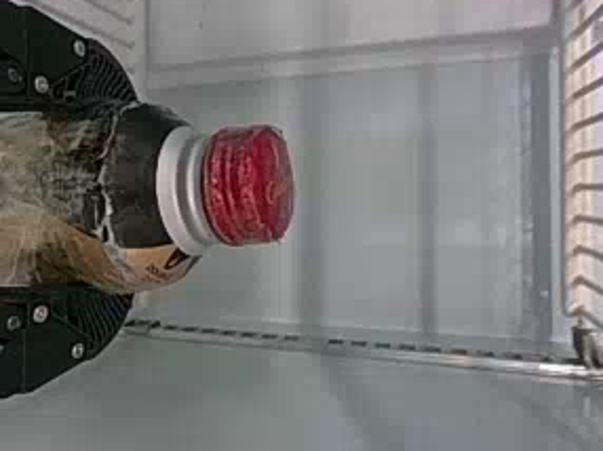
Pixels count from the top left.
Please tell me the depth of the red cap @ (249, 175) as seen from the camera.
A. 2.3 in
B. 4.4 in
B
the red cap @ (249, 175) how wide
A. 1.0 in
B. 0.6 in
A
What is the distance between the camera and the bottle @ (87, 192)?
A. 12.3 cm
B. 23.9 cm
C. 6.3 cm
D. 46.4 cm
A
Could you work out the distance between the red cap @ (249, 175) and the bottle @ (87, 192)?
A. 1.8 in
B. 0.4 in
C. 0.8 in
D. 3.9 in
A
